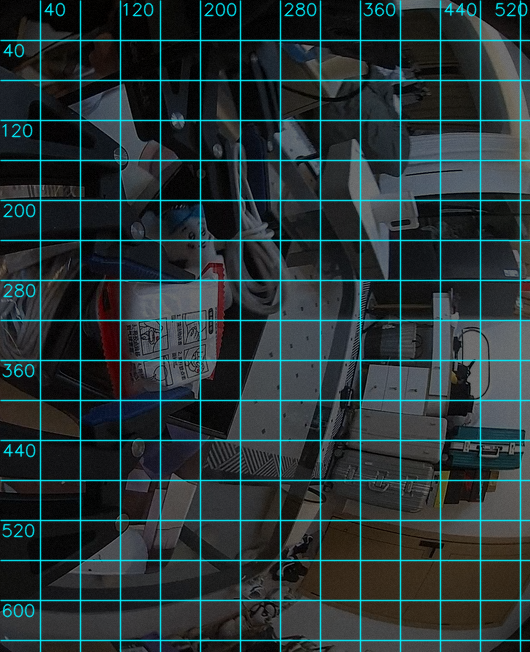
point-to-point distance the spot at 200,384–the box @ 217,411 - 1.2 inches
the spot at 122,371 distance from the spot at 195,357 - 1.3 inches
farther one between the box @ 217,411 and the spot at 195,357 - the box @ 217,411
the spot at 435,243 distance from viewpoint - 76.8 inches
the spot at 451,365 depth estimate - 58.7 inches
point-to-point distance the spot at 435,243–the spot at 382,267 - 52.1 inches
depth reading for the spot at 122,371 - 3.9 inches
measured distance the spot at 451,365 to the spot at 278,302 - 74.1 inches
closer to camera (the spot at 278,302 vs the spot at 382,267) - the spot at 278,302
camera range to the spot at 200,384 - 7.6 inches
